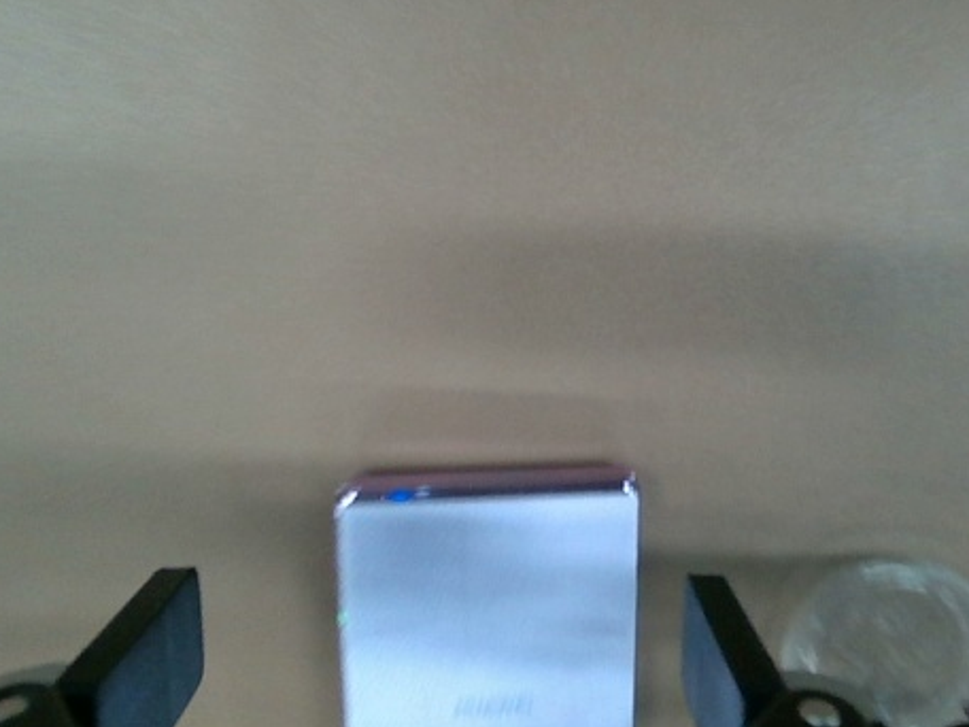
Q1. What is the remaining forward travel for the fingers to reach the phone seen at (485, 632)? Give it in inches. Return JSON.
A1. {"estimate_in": 1.8}

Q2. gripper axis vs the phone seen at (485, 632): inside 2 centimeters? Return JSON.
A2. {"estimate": false}

